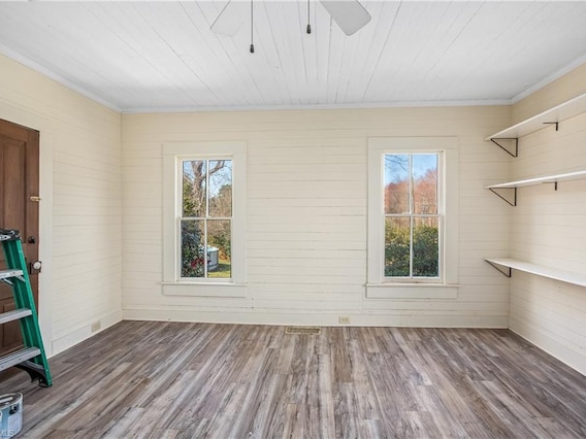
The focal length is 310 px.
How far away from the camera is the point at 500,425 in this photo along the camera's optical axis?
2.03 metres

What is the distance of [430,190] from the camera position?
3.88 m

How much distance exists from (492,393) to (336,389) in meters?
1.21

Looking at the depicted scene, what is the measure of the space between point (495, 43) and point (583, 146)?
47.7 inches

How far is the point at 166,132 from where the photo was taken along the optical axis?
408 cm

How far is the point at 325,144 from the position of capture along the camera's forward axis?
3.90 meters

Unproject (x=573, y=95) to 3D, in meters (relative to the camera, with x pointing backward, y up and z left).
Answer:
(-2.79, 1.13, -2.56)

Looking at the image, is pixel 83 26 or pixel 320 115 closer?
pixel 83 26

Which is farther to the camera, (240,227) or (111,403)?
(240,227)

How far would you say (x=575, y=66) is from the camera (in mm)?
2747

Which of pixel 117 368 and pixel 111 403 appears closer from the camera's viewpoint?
pixel 111 403

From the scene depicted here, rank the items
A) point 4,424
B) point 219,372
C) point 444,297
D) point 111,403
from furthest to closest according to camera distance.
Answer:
point 444,297 > point 219,372 > point 111,403 > point 4,424

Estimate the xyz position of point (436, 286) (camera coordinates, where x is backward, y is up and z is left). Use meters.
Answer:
(-3.77, -0.82, -1.76)

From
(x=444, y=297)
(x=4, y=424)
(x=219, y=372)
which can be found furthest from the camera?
(x=444, y=297)

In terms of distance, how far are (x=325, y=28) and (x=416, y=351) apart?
9.99ft

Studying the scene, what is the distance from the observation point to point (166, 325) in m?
3.94

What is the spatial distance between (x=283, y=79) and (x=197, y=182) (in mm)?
1762

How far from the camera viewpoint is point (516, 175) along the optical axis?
3.60 metres

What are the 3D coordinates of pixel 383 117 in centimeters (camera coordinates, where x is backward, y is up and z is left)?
(-383, 126, -112)

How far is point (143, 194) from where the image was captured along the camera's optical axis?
410cm

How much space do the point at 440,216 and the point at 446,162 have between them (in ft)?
2.20

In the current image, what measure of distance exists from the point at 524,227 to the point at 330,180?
2249mm

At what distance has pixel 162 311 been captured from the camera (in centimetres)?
408
